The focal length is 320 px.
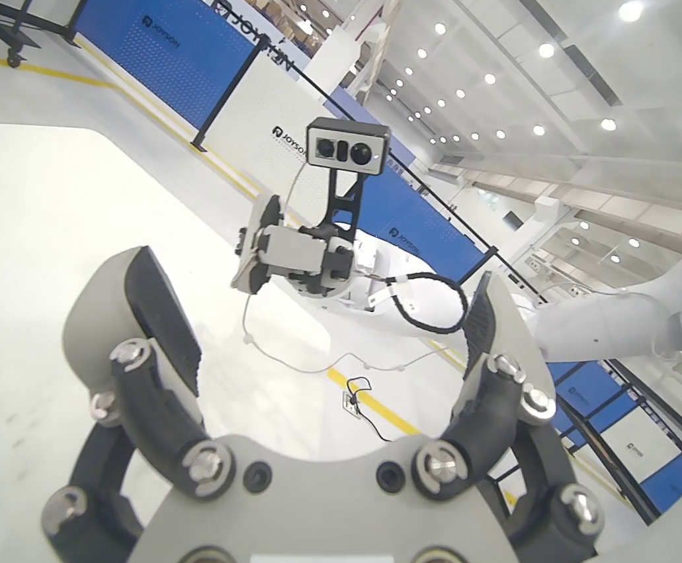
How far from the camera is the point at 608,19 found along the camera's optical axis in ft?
8.311

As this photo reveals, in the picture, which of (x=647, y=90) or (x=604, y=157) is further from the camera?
(x=604, y=157)

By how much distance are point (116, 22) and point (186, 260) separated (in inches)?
131.56

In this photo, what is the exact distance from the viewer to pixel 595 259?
5246 millimetres

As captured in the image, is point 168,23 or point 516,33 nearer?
point 168,23

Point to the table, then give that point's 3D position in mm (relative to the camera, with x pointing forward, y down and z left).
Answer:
(18, 206), at (306, -79, 346)

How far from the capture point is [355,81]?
560.4 cm

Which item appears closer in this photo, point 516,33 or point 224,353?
point 224,353

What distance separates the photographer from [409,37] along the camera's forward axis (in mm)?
4979

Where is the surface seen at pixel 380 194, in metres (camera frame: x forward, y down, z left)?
(3.060, -0.851, -0.389)

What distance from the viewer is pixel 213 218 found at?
7.273ft

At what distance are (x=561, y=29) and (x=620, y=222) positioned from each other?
2954 mm

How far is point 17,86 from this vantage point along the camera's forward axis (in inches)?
61.12

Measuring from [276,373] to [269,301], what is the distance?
156mm

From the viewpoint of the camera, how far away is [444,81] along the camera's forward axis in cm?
544.6

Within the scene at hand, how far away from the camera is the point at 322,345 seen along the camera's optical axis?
1.990 ft

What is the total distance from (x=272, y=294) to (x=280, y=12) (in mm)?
6817

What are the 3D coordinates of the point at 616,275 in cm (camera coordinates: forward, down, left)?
(493.9, -8.9, -436.2)
